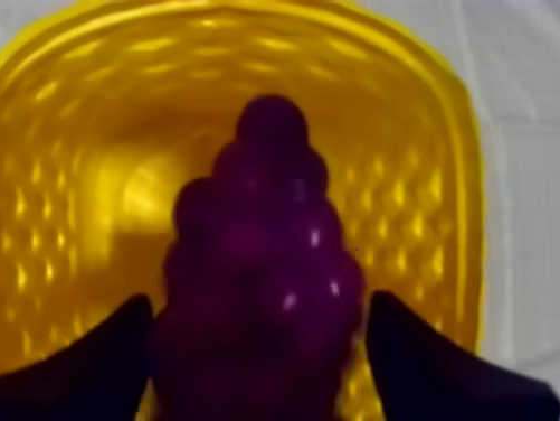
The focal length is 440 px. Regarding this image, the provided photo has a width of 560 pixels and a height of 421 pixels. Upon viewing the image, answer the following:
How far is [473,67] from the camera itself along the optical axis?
25.1 centimetres

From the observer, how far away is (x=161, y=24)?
0.464 ft

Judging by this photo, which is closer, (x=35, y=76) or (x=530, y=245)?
(x=35, y=76)

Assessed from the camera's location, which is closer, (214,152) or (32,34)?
(32,34)

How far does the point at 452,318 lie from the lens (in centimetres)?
15.6

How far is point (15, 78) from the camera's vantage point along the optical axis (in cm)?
12.0

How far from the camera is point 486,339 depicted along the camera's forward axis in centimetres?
25.0

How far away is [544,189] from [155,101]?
252 mm

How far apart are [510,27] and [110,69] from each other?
0.26 meters

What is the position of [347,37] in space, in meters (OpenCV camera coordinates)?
(0.025, -0.064, 0.151)

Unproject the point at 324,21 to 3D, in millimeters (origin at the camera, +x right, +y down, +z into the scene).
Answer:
(16, -68, 145)

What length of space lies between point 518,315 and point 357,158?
0.17 m

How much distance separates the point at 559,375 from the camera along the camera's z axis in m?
0.26

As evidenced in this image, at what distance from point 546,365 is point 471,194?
206 mm

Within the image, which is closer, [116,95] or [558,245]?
[116,95]

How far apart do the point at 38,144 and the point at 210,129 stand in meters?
0.09

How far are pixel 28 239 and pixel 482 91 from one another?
0.875 feet

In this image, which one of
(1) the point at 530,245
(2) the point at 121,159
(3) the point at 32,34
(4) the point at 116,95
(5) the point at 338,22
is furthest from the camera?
(1) the point at 530,245

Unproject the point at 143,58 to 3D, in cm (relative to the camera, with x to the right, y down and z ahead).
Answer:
(-5.4, -6.0, 15.9)

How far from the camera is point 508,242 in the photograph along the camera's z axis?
0.831 feet

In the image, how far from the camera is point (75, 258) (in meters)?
0.19

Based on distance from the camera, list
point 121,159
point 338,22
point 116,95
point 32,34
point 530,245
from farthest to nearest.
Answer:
1. point 530,245
2. point 121,159
3. point 116,95
4. point 338,22
5. point 32,34

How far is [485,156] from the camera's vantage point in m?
0.25
